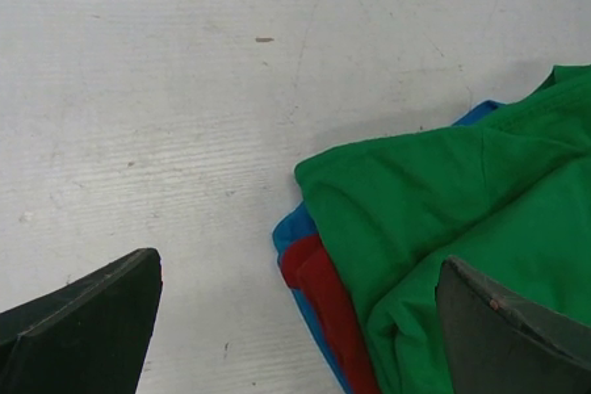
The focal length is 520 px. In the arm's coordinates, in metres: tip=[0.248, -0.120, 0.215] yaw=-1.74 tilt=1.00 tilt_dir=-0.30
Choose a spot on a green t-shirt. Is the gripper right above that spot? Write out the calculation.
Green t-shirt: at (528, 193)
Spot straight below the gripper: (247, 260)
Error right in the picture ~ 0.153 m
Error up in the picture ~ 0.040 m
Picture right, in the arm's axes = (cos(yaw), sin(yaw)) = (cos(-1.74), sin(-1.74)) = (-0.168, -0.986)
Picture up, in the arm's axes = (-sin(yaw), cos(yaw)) = (0.986, -0.168)
Move = error right * picture right + error up * picture up = 0.153 * (-0.168, -0.986) + 0.040 * (0.986, -0.168) = (0.014, -0.158) m
New position = tip + move = (0.248, -0.120) + (0.014, -0.158) = (0.262, -0.278) m
Distance to move = sqrt(0.014**2 + (-0.158)**2) = 0.159 m
Lined up (within 0.02 m)? 0.159 >= 0.02, so no
